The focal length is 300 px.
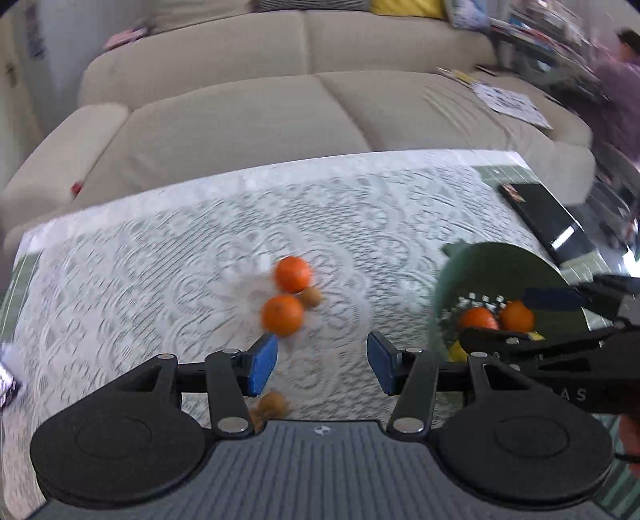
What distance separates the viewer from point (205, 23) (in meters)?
0.797

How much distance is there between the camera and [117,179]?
1.769 feet

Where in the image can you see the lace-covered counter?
[160, 280]

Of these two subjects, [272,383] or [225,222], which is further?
[225,222]

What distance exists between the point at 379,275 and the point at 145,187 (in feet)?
1.606

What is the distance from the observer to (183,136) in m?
0.621

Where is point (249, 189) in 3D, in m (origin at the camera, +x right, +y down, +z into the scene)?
(-0.121, -0.130, 0.479)

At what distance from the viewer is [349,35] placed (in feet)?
3.058

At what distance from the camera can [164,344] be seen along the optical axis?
304 mm

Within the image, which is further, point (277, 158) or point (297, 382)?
point (277, 158)

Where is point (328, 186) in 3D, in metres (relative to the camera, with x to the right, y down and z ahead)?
(0.012, -0.135, 0.484)

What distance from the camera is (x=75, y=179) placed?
56.2 cm

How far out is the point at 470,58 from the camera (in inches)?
41.02

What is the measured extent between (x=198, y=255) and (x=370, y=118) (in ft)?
1.808

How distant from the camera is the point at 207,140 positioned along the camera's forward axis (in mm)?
603

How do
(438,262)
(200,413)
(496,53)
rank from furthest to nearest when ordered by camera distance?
1. (496,53)
2. (438,262)
3. (200,413)

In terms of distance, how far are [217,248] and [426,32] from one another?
1308 millimetres

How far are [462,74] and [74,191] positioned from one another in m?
1.401
